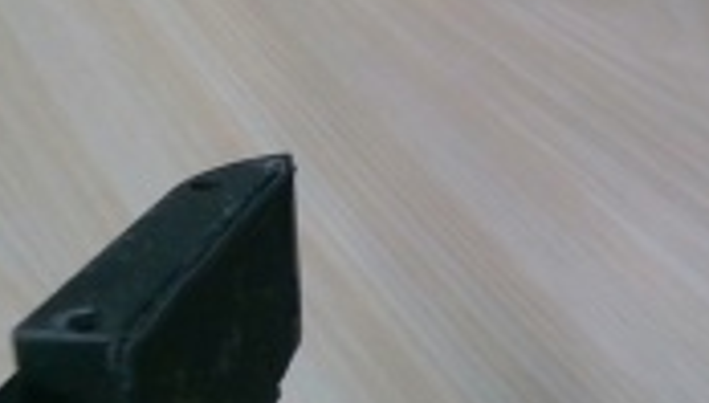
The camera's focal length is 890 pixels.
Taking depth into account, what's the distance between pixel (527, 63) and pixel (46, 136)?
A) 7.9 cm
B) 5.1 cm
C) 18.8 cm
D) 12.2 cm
D
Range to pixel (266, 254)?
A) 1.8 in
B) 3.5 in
B
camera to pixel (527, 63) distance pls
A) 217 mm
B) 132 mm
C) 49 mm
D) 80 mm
A
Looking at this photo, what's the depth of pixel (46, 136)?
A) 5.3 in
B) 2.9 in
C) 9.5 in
C
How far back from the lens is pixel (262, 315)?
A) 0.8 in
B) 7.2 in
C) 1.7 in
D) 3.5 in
D
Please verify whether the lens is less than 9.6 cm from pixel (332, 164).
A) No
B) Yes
A
